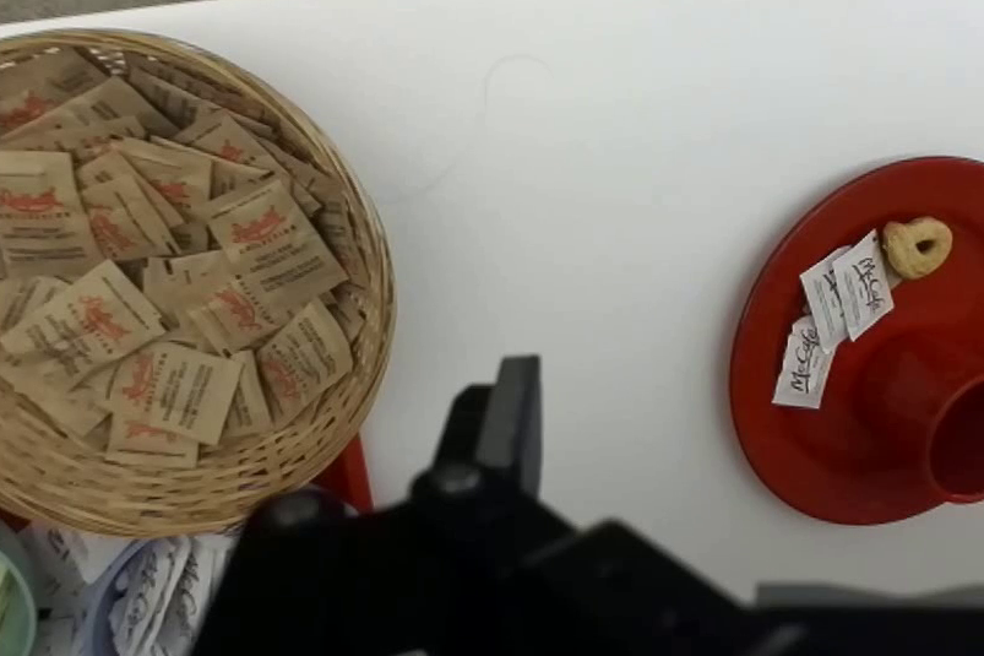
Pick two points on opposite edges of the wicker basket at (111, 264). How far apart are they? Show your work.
Physical size ≈ 24.7 cm
Opposite edges: (111, 31), (111, 532)
Apparent size = 532 − 31 = 501 px
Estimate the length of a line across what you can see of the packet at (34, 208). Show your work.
Physical size ≈ 6.2 cm
Opposite edges: (16, 152), (56, 275)
Apparent size = √((56 − 16)² + (275 − 152)²) = 129 px
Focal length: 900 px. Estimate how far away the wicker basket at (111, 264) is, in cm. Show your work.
Depth = focal length × physical size / apparent size = 900 × 24.7 / 501 = 44.4 cm
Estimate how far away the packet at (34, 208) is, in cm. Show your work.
Depth = focal length × physical size / apparent size = 900 × 6.2 / 129 = 43.3 cm
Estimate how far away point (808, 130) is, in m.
0.56
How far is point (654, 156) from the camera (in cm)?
53.5
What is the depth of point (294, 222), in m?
0.46
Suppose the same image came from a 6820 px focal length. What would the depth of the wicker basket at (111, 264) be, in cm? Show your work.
Depth = focal length × physical size / apparent size = 6820 × 24.7 / 501 = 336.2 cm
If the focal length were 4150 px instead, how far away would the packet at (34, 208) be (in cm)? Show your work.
Depth = focal length × physical size / apparent size = 4150 × 6.2 / 129 = 199.5 cm
